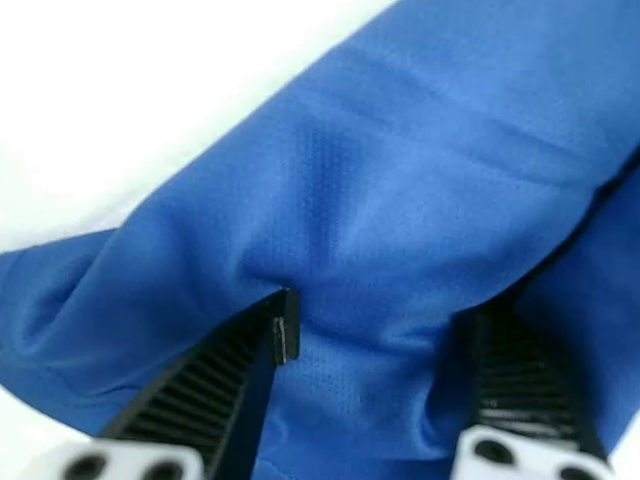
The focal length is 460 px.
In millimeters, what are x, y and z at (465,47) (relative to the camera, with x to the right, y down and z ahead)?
(26, -34, 83)

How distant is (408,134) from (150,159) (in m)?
0.056

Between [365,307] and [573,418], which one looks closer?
[573,418]

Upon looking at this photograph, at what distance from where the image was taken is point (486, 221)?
0.334ft

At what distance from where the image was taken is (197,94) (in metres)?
0.094

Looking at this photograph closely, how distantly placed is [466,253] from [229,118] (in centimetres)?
6.0

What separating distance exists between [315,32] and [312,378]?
82 mm

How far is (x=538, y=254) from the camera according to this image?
0.352ft

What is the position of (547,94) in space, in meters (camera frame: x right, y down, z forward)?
(0.043, -0.027, 0.088)

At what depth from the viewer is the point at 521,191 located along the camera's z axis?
100mm

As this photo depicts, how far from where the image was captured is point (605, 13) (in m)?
0.083

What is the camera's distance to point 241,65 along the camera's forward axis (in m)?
0.092

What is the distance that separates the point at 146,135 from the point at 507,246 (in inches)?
3.27

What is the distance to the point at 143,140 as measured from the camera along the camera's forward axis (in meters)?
0.099

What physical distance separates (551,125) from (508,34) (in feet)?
0.066

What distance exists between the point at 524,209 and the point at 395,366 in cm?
5.0

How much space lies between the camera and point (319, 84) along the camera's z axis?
0.287 ft

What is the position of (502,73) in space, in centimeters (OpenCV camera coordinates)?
(3.3, -3.0, 8.6)

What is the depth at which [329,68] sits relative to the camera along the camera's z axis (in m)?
0.086
